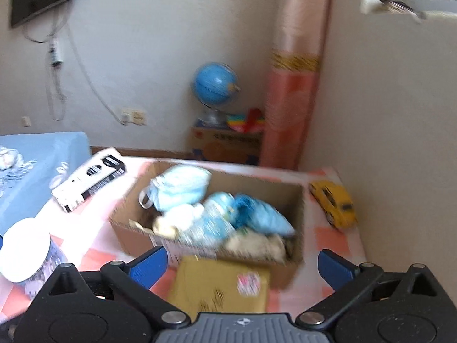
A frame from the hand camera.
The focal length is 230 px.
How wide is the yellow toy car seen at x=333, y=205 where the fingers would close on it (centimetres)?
5.4 centimetres

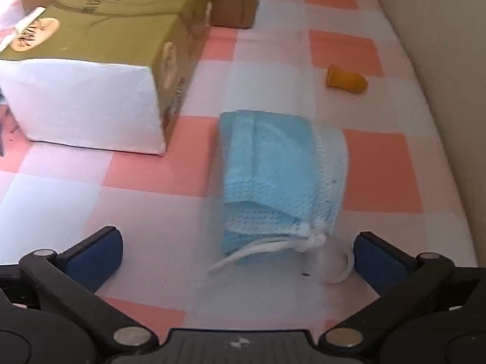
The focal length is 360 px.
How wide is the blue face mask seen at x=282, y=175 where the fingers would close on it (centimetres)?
4.8 centimetres

